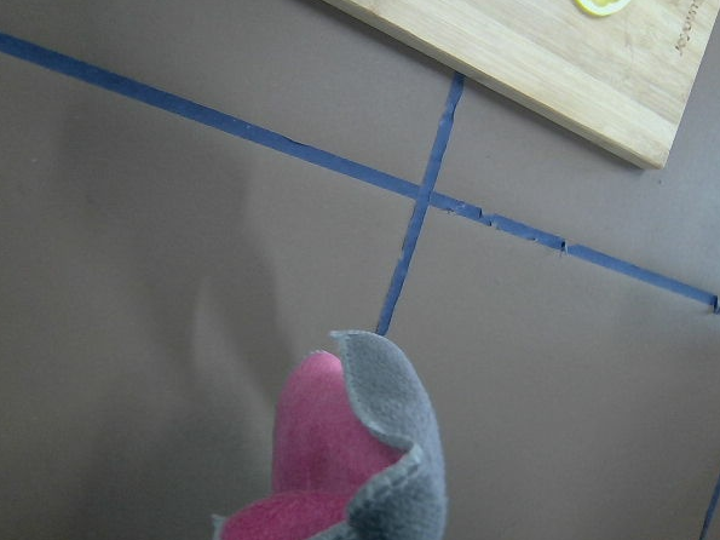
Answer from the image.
Q1. What's the distance to the point at x=695, y=407 from the camera position? (Unit: cm)
A1. 51.1 cm

Q2. Depth reading at the point at x=616, y=342? (Unit: cm)
A2. 46.7 cm

Q3. Estimate how far the point at x=635, y=15 lies from the point at x=174, y=337 in the physical scene. (Unit: cm)
A3. 39.3 cm

Q4. Depth-wise, the point at x=174, y=337 or the point at x=635, y=15: which comes first?
A4. The point at x=174, y=337

Q5. Taking depth into account, what's the distance between the point at x=70, y=513 and the point at x=616, y=342? (Unit: cm)
A5. 41.7 cm

Q6. What distance is the point at x=70, y=513 from the camera at? (Unit: cm)
A6. 33.8 cm

